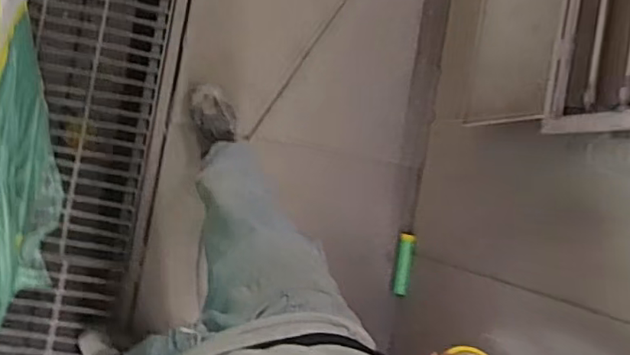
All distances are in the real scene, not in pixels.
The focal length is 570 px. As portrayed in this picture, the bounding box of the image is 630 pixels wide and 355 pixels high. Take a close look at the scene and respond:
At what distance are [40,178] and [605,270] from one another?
1173mm

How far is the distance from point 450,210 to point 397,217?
17.1 cm

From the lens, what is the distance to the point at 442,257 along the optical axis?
148.8cm

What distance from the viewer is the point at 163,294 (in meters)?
1.42

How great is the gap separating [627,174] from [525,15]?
36.2cm

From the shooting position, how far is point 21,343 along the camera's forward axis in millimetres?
1513

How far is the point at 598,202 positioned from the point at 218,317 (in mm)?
765

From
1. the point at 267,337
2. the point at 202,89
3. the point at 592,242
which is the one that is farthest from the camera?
the point at 202,89

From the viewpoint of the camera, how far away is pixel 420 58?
165.6 cm

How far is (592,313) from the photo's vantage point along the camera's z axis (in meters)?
1.09

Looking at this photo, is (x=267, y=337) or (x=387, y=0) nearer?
(x=267, y=337)

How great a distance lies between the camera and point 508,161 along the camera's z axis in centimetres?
134.6

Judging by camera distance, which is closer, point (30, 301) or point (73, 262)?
point (73, 262)

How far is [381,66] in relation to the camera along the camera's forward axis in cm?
154.9

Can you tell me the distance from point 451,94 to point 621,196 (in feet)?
1.96

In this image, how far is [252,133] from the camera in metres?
1.46

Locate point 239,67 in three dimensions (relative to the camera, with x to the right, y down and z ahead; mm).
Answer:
(-192, -277, 1428)

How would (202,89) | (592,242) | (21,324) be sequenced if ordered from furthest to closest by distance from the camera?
(21,324)
(202,89)
(592,242)

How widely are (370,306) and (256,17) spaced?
79.4cm

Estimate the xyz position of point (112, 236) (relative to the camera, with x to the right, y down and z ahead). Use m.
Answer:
(-0.514, 0.152, 1.399)

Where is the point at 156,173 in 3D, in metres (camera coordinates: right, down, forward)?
(-0.410, -0.011, 1.435)

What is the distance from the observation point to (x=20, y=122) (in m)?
1.03
